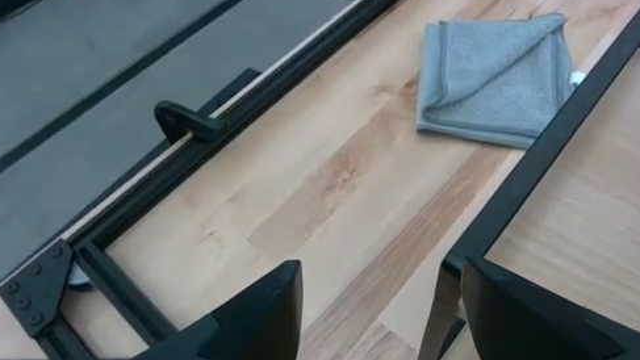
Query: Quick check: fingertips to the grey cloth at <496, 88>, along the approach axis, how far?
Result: The grey cloth at <496, 88> is 344 millimeters ahead.
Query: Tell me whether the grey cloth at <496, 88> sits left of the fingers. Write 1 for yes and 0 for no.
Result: 0
